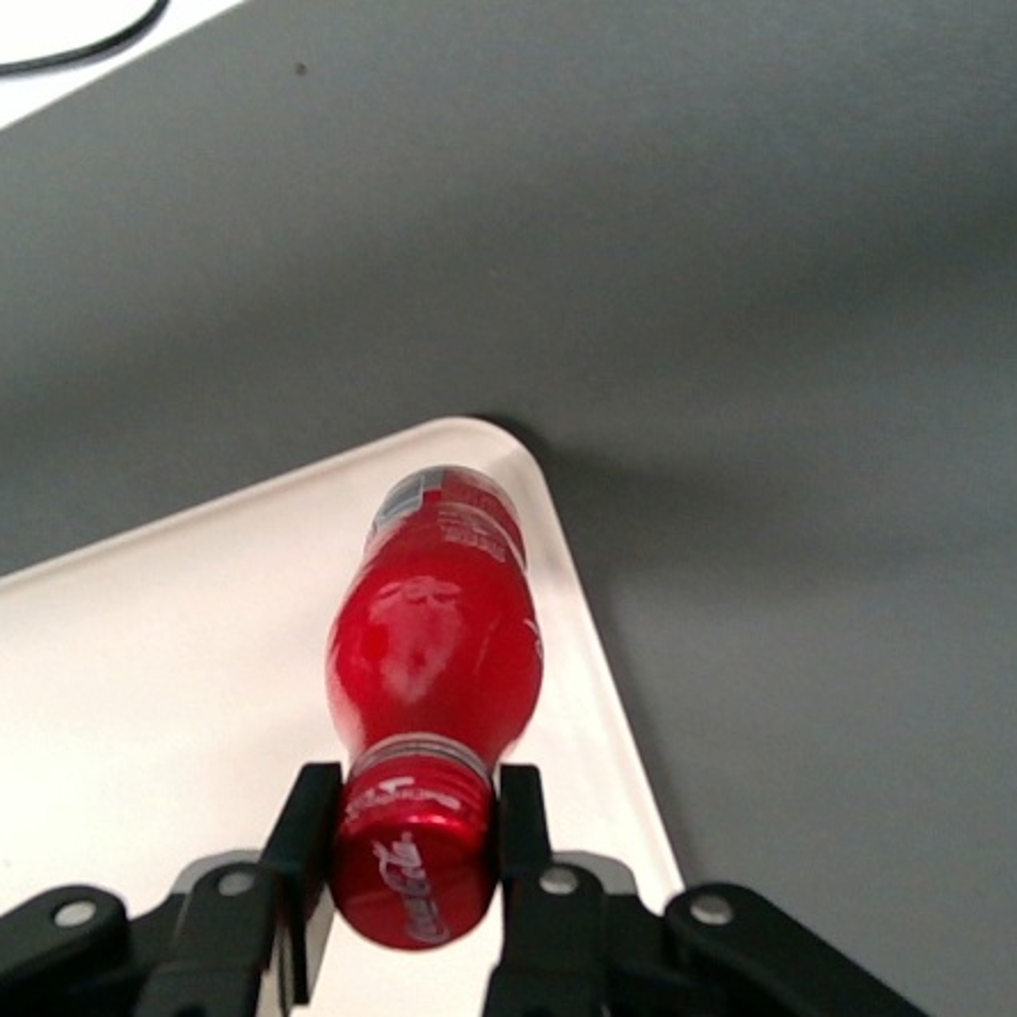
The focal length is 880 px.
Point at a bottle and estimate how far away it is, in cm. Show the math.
Location: (433, 661)
Edges: (330, 708), (533, 708)
Size in the image = 533 - 330 = 203 px
Actual size ~ 4.4 cm
Distance from the camera = focal length * actual size / size in the image = 880 * 4.4 / 203 = 19.1 cm
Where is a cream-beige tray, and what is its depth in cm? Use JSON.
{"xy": [135, 695], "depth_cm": 39.1}
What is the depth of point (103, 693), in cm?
39.4
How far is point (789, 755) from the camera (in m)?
0.34
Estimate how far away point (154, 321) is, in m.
0.36
